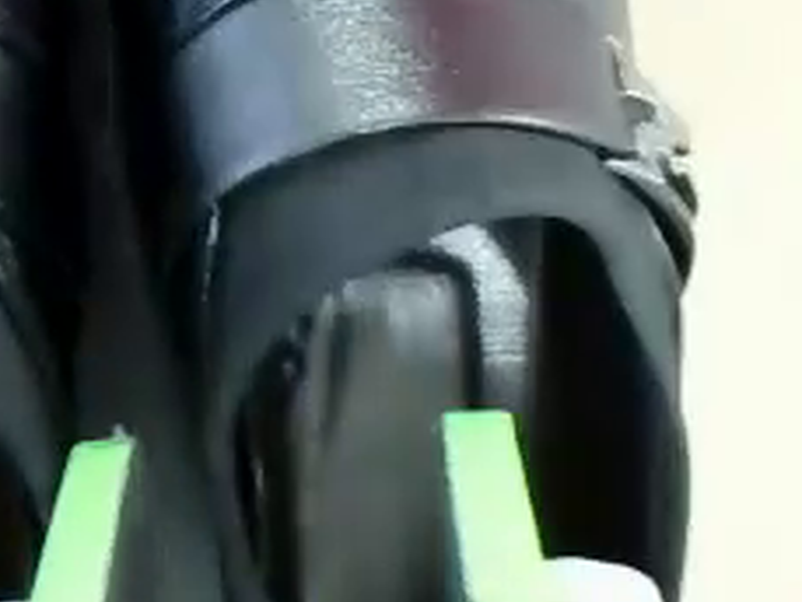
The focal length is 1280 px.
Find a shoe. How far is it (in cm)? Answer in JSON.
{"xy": [411, 183], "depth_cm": 13.8}
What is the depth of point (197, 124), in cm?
15.0
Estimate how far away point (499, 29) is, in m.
0.147
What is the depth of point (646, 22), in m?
0.340
